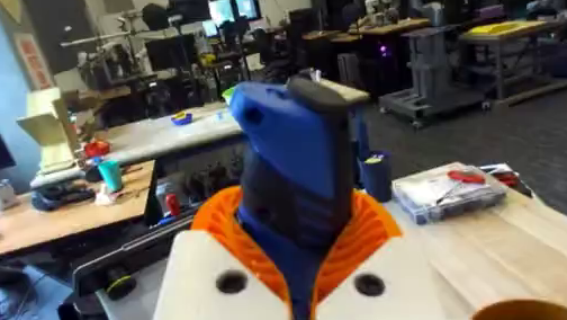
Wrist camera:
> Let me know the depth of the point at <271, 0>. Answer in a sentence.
The point at <271, 0> sits 578.0 cm from the camera.
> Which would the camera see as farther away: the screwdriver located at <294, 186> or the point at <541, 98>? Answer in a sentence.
Checking the screwdriver located at <294, 186> against the point at <541, 98>, the farther from the camera turns out to be the point at <541, 98>.
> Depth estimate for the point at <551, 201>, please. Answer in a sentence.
The distance from the camera to the point at <551, 201> is 224.3 cm.
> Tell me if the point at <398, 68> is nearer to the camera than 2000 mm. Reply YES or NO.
NO
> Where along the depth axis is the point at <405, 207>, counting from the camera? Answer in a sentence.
The z-distance from the camera to the point at <405, 207> is 85.9 cm.
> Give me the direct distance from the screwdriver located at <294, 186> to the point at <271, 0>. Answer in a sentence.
The actual distance between the screwdriver located at <294, 186> and the point at <271, 0> is close to 606.8 cm.
